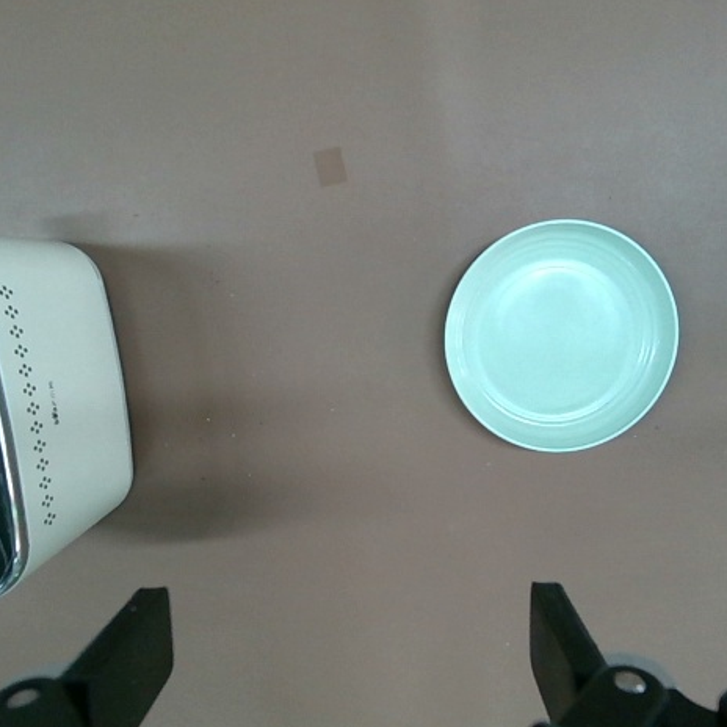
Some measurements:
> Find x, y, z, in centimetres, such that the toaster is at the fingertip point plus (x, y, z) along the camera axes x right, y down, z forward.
(-24.3, -9.8, 23.4)
